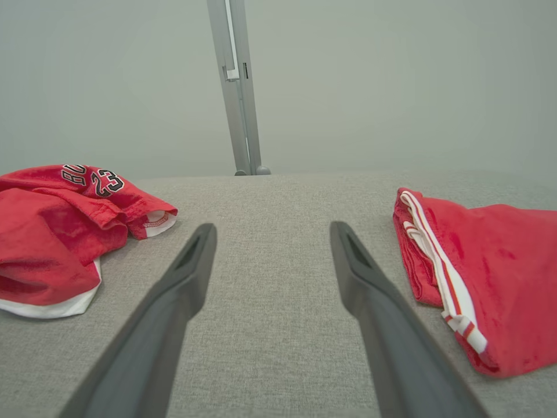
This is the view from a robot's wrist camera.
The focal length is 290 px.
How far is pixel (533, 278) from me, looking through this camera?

That's 0.217 m.

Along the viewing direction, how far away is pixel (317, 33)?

The depth is 0.588 m.

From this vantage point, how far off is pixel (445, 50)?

It's about 0.588 m away.

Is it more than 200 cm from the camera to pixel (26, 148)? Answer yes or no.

no

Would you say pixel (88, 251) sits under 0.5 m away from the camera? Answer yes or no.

yes

